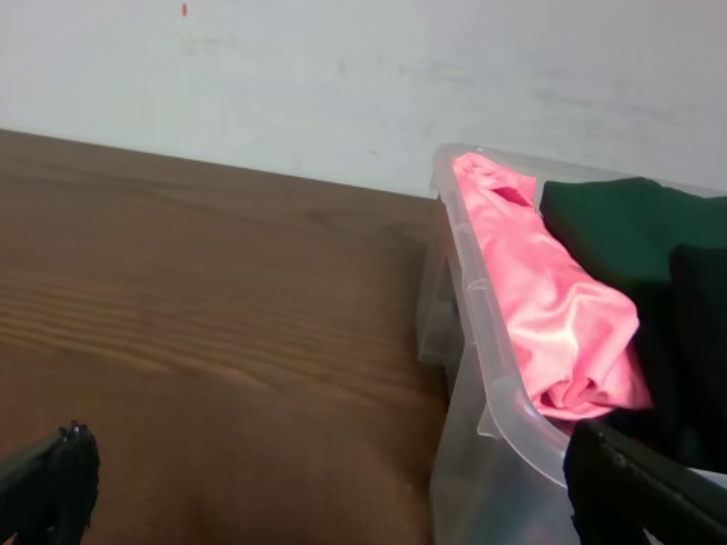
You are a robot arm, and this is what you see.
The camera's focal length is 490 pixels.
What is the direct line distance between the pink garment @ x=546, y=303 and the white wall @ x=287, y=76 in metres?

0.423 m.

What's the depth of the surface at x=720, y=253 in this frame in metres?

0.228 m.

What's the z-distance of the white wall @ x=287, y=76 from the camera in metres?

0.548 m.

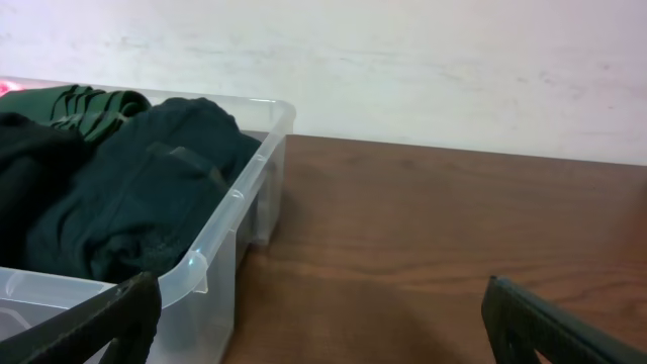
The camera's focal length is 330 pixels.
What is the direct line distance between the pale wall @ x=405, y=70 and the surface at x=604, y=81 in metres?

0.320 m.

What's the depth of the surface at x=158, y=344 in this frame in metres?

0.175 m.

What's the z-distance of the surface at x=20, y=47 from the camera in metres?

0.598 m.

